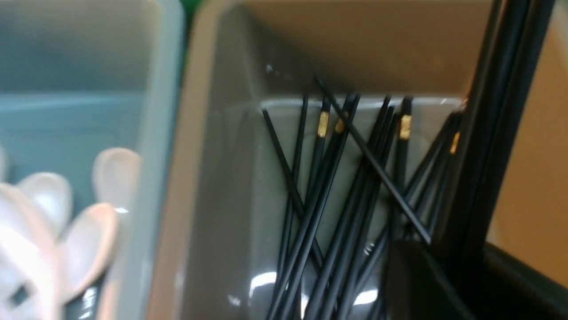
Prompt: Tell me the distance from the viewpoint to the spot at pixel x=185, y=101. [centimeters] Digits only.
Response: 21

Prompt: Tell me the distance from the viewpoint to the spot at pixel x=309, y=91. [centimeters] Digits only.
Response: 30

Prompt: Tell me the distance from the viewpoint to the spot at pixel x=444, y=24. [centimeters] Digits only.
Response: 25

Prompt: Tell me the distance from the viewpoint to the spot at pixel x=142, y=76. [centimeters] Digits only.
Response: 30

Prompt: Tell me the distance from the viewpoint to the spot at pixel x=398, y=62. [centimeters] Digits only.
Response: 27

Prompt: Tell me the distance from the viewpoint to the spot at pixel x=335, y=102. [centimeters] Digits only.
Response: 29

Prompt: Need depth of the spot at pixel x=24, y=198 from the camera. [centimeters] Digits only.
Response: 24

